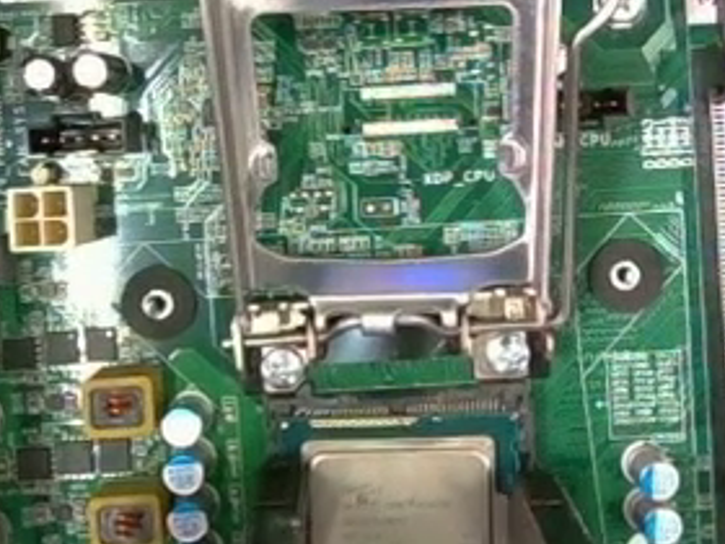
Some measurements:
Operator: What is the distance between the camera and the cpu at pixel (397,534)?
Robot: 165 millimetres
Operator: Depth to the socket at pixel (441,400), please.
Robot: 166 millimetres
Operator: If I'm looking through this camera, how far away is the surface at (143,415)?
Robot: 165 millimetres
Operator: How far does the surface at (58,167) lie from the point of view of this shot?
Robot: 165 millimetres
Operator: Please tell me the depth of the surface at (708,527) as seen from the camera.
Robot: 172 millimetres
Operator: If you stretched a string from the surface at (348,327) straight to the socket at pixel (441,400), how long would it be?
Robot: 19 millimetres
